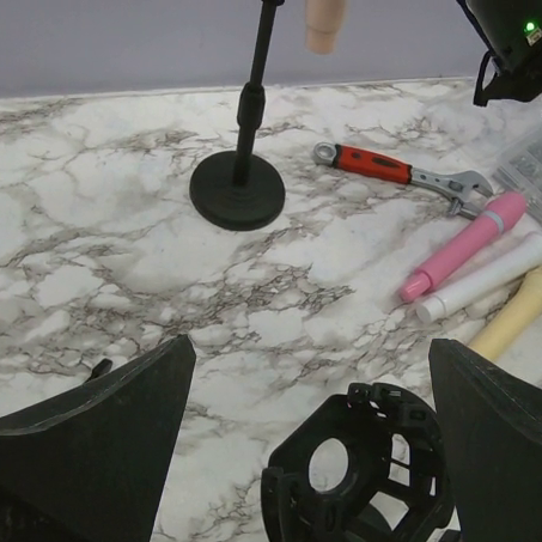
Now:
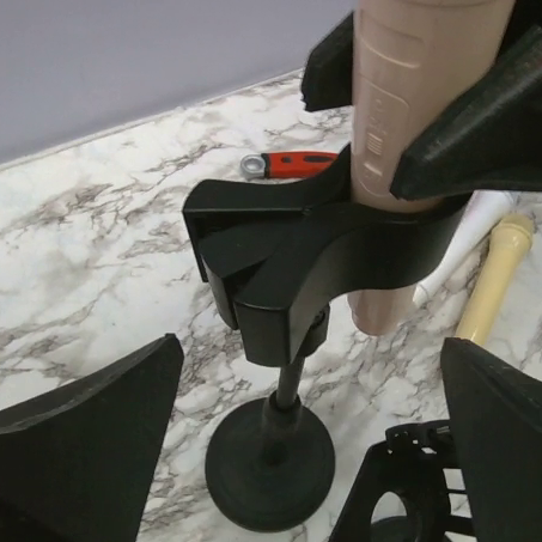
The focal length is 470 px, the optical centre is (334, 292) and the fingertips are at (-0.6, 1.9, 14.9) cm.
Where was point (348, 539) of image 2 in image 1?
[288, 458]
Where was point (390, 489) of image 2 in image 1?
[338, 437]
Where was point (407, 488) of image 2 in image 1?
[354, 442]
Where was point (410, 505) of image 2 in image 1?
[353, 457]
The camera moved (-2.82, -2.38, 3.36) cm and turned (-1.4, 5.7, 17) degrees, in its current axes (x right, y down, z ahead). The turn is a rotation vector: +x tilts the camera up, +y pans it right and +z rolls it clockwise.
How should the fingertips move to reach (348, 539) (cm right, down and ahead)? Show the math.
In image 1: (288, 458)
Lens distortion: small
Without the rotation = (288, 458) rotated by (1.4, -5.7, -17) degrees = (291, 460)
Shift in y = 460 - 539 = -79 px
Pixels from centre = 460 - 292 = 168 px
Depth = (focal length * move down - pixels from centre * move ahead) / shift = (470 * (-2.38) - 168 * 3.36) / (-79) = (-1118.6 - 564.48) / (-79) = -1683.08 / (-79) = 21.3 cm
Right of the camera = (x - centre x) * depth / focal length = (348 - 334) * 21.3 / 470 = 0.6 cm
Down from the camera = (y - centre y) * depth / focal length = (539 - 292) * 21.3 / 470 = 11.2 cm
Offset = (right, down, depth) - fingertips = (0.6, 11.2, 21.3) - (-0.6, 1.9, 14.9) = (1.2, 9.3, 6.4) cm
Would the fingertips close on that exact spot? no
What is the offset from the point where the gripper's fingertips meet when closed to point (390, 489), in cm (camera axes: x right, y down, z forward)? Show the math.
In image 1: (338, 437)
Lens distortion: small
Without the rotation = (338, 437) rotated by (1.4, -5.7, -17) degrees = (332, 424)
Shift in y = 424 - 489 = -65 px
Pixels from centre = 424 - 292 = 132 px
Depth = (focal length * move down - pixels from centre * move ahead) / shift = (470 * (-2.38) - 132 * 3.36) / (-65) = (-1118.6 - 443.52) / (-65) = -1562.12 / (-65) = 24.0 cm
Right of the camera = (x - centre x) * depth / focal length = (390 - 334) * 24.0 / 470 = 2.9 cm
Down from the camera = (y - centre y) * depth / focal length = (489 - 292) * 24.0 / 470 = 10.1 cm
Offset = (right, down, depth) - fingertips = (2.9, 10.1, 24.0) - (-0.6, 1.9, 14.9) = (3.5, 8.2, 9.1) cm
Would the fingertips close on that exact spot? no
